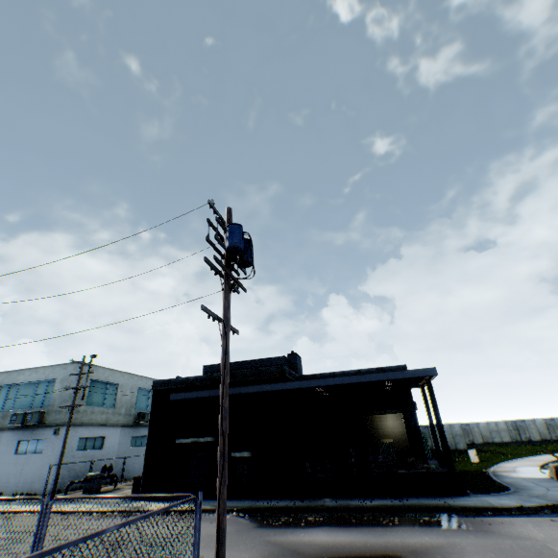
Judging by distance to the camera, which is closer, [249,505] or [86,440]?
[249,505]

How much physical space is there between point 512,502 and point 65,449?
30.1 meters

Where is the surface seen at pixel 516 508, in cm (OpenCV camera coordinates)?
(974, 945, 1249)

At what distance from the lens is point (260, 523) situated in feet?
42.7

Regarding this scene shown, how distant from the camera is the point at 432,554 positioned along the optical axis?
880 cm

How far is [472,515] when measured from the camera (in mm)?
12407

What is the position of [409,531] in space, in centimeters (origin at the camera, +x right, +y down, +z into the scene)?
(468, 907, 1090)

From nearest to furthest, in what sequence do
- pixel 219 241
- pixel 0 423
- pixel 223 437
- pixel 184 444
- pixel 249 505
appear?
pixel 223 437 → pixel 219 241 → pixel 249 505 → pixel 184 444 → pixel 0 423

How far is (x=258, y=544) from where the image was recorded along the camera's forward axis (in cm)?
1055

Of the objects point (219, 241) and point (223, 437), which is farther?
point (219, 241)

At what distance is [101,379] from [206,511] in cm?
1925

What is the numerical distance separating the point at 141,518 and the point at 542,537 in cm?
1245

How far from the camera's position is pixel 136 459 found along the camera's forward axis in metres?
32.0

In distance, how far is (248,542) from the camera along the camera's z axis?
1082 cm

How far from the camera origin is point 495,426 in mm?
45054

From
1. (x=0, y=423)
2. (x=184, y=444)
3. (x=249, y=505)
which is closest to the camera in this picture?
(x=249, y=505)

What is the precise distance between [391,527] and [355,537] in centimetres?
177

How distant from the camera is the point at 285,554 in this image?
31.0 feet

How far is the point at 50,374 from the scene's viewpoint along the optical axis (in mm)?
27760

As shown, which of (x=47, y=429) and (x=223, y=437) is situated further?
(x=47, y=429)

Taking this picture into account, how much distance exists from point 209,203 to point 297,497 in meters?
16.5

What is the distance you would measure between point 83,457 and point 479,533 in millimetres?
29262

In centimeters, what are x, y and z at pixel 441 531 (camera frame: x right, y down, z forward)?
(571, 890, 1069)
